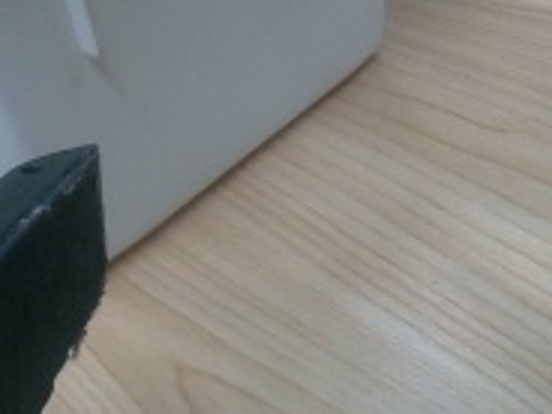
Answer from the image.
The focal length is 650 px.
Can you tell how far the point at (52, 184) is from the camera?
approximately 8.4 cm
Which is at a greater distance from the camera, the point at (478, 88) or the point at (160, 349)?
the point at (478, 88)
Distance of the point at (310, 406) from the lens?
approximately 15.2 cm
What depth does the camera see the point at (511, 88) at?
approximately 23.2 cm
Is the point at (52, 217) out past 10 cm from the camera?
nope
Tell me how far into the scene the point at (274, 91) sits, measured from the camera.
approximately 20.8 cm
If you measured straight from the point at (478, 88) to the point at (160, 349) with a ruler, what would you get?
approximately 14.5 cm
